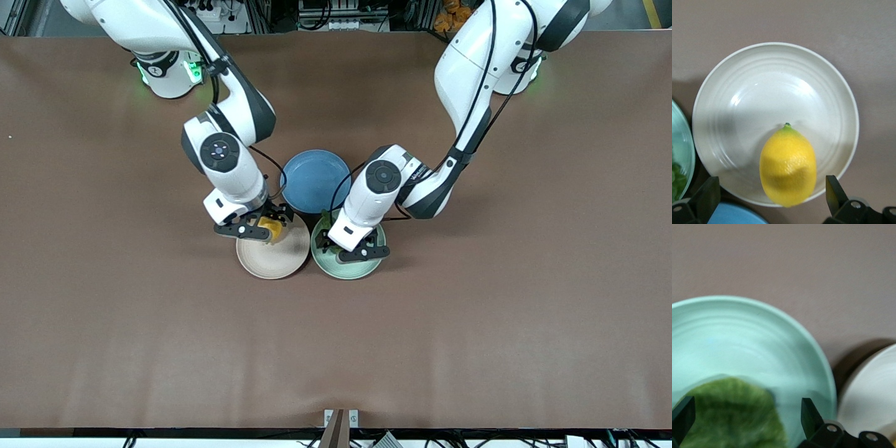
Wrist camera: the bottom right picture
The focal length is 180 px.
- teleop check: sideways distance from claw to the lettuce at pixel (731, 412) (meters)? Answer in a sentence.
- The horizontal offset in the image from the tool tip to the lettuce at pixel (731, 412) is 0.015 meters to the left.
